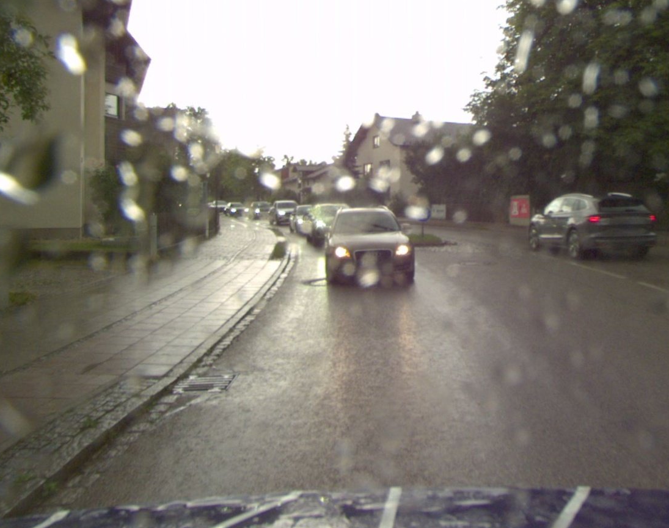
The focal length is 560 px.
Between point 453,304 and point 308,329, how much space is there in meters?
2.53

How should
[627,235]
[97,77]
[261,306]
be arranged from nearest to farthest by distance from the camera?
[261,306]
[627,235]
[97,77]

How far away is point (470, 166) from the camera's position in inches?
1289

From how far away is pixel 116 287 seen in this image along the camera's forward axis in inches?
443

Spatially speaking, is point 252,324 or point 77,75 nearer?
point 252,324

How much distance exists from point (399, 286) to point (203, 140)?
199 ft

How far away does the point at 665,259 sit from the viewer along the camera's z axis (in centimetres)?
1145

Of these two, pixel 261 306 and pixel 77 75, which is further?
pixel 77 75

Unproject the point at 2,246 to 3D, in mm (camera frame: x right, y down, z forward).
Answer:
(-4419, -275, 8136)

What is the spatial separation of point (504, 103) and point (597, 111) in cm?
399

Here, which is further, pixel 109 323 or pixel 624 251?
pixel 624 251

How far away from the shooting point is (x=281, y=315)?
335 inches

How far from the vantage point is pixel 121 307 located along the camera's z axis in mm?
9230

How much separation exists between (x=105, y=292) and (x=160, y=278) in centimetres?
191

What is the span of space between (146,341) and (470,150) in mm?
26857

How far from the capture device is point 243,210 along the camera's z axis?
61.7 metres

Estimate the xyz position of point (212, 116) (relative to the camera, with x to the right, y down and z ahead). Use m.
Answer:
(-13.28, -16.85, 63.79)

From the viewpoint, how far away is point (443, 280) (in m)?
11.1

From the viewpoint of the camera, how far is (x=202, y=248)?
60.8 feet

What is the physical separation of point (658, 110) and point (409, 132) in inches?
1524

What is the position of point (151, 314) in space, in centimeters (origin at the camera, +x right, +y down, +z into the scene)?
(-264, 70, 879)

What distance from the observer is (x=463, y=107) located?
76.1 ft

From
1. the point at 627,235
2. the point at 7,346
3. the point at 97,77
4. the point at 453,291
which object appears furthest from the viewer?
the point at 97,77
